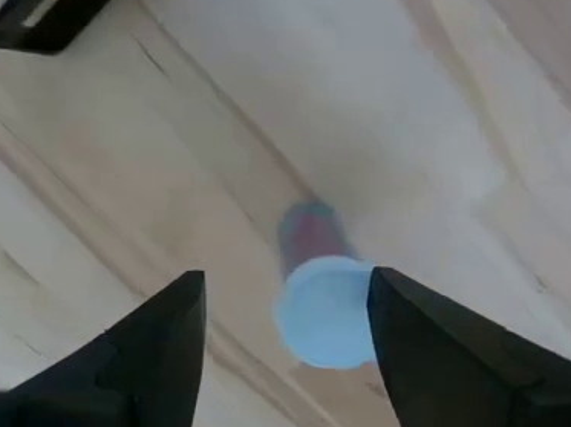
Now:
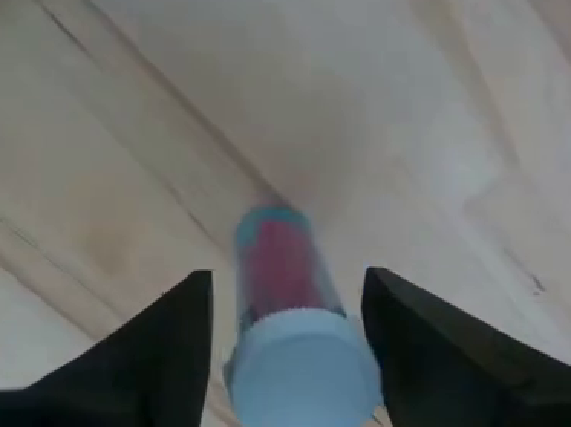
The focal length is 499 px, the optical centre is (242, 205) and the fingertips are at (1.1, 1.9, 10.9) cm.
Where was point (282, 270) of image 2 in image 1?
[315, 256]
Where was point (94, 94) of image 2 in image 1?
[173, 111]
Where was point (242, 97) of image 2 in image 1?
[289, 115]
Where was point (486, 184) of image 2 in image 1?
[489, 191]
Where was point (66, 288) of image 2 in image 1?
[134, 265]
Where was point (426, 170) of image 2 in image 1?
[438, 178]
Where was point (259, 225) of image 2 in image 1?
[299, 218]
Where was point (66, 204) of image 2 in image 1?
[142, 196]
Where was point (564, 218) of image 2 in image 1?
[561, 223]
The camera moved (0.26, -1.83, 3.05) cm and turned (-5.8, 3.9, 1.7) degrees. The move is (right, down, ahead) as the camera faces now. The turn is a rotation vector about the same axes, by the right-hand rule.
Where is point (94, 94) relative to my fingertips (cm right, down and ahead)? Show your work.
Same point in image 1: (173, 111)
Lens distortion: small
Corrected for the turn = (173, 111) rotated by (5.8, -3.9, -1.7) degrees = (132, 59)
Disparity in x = 132 - 94 = 38 px
Pixels from centre = 132 - 242 = -110 px
Depth = (focal length * move right - pixels from centre * move ahead) / disparity = (499 * 0.26 - (-110) * 3.05) / 38 = (129.74 - (-335.5)) / 38 = 465.24 / 38 = 12.2 cm
Right of the camera = (x - centre x) * depth / focal length = (94 - 242) * 12.2 / 499 = -3.6 cm
Down from the camera = (y - centre y) * depth / focal length = (94 - 205) * 12.2 / 499 = -2.7 cm
From the fingertips = (right, down, depth) - fingertips = (-3.6, -2.7, 12.2) - (1.1, 1.9, 10.9) = (-4.7, -4.6, 1.3) cm
Between the fingers? no
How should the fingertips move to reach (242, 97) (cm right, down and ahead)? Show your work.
Same point in image 1: (289, 115)
Lens distortion: small
Corrected for the turn = (289, 115) rotated by (5.8, -3.9, -1.7) degrees = (252, 61)
Disparity in y = 61 - 97 = -36 px
Pixels from centre = 61 - 205 = -144 px
Depth = (focal length * move down - pixels from centre * move ahead) / disparity = (499 * (-1.83) - (-144) * 3.05) / (-36) = (-913.17 - (-439.2)) / (-36) = -473.97 / (-36) = 13.2 cm
Right of the camera = (x - centre x) * depth / focal length = (242 - 242) * 13.2 / 499 = 0.0 cm
Down from the camera = (y - centre y) * depth / focal length = (97 - 205) * 13.2 / 499 = -2.9 cm
From the fingertips = (right, down, depth) - fingertips = (0.0, -2.9, 13.2) - (1.1, 1.9, 10.9) = (-1.1, -4.8, 2.3) cm
Between the fingers? no
